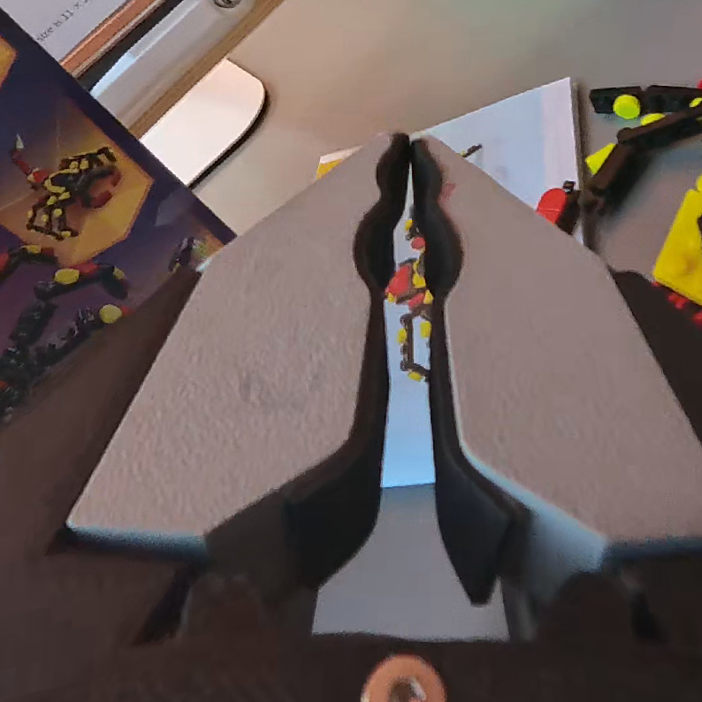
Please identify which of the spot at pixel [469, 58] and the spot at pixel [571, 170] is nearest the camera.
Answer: spot at pixel [571, 170]
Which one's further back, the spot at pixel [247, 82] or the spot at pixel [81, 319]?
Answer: spot at pixel [247, 82]
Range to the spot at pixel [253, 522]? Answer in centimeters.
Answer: 7.1
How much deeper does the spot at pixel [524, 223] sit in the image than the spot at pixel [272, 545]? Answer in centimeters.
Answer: 2.8
